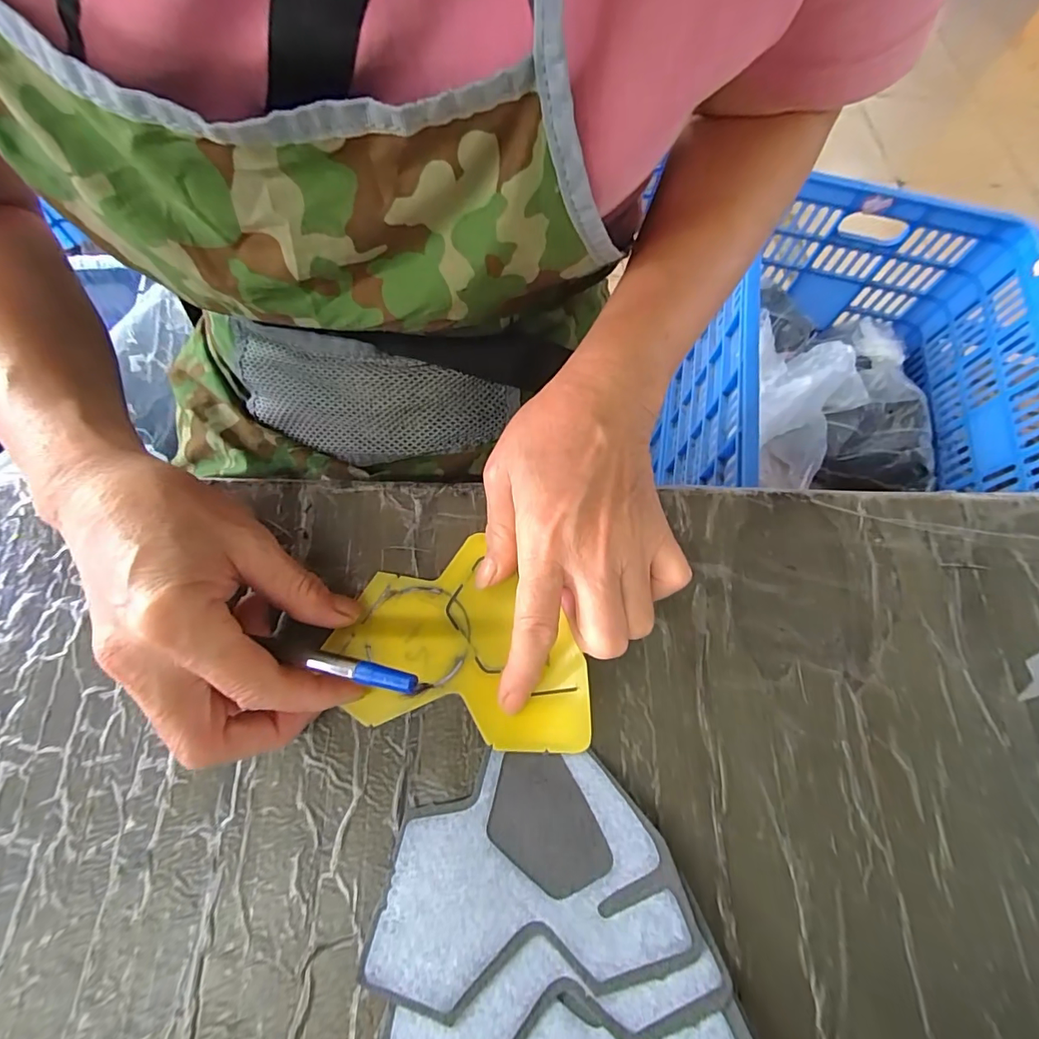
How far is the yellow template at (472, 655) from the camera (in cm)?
22.5
